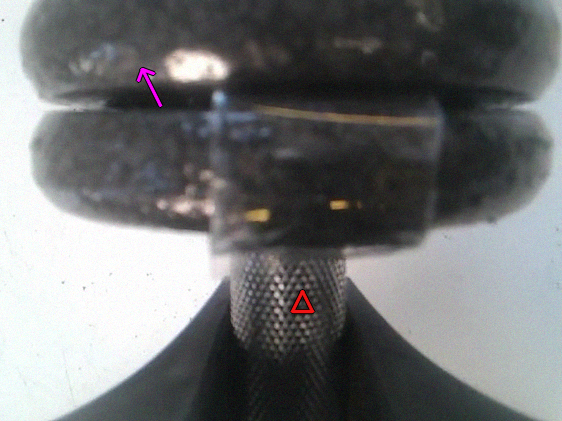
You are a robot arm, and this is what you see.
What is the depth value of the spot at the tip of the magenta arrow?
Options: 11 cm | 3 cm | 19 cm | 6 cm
6 cm

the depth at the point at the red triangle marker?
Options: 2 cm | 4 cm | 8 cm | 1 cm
8 cm

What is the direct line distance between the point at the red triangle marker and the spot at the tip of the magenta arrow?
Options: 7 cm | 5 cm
5 cm

